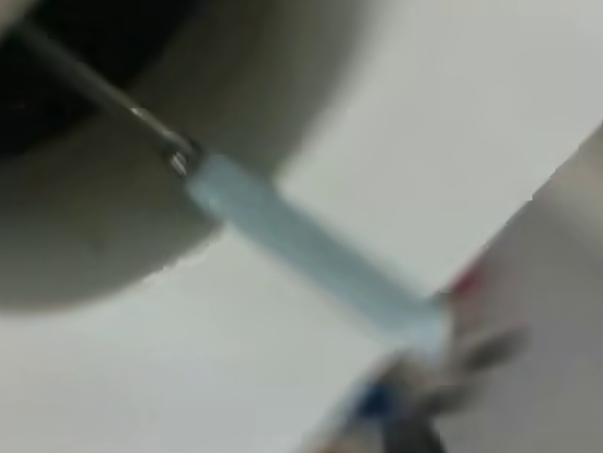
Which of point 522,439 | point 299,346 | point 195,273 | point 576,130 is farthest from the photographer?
point 522,439

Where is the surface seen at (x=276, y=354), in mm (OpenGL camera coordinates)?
(-13, -65, -444)

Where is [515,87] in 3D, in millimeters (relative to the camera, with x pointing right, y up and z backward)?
(109, 71, -466)

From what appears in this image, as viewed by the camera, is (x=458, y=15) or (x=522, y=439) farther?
(x=522, y=439)

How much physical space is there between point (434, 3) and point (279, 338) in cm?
17.4

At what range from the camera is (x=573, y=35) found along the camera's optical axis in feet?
1.57

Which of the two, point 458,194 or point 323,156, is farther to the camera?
point 458,194

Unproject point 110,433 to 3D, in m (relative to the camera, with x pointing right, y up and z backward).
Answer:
(-0.092, -0.100, -0.420)

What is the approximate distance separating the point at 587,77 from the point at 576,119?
37 mm

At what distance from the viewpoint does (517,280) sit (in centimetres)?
126.3

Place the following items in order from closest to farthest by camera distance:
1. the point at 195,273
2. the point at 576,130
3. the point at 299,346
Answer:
the point at 195,273, the point at 299,346, the point at 576,130

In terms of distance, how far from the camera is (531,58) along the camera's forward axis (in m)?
0.46

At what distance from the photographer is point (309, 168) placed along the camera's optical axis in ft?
1.19

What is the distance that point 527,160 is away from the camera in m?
0.55

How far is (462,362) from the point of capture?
1.29 m

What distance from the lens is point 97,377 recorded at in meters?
0.38

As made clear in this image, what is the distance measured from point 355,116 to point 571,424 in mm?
973

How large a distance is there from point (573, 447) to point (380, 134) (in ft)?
3.13

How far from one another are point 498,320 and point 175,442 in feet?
2.90

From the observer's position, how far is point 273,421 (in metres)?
0.49

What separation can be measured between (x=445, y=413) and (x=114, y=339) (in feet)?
3.23

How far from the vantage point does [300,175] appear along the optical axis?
362mm

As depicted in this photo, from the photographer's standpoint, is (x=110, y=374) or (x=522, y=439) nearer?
(x=110, y=374)
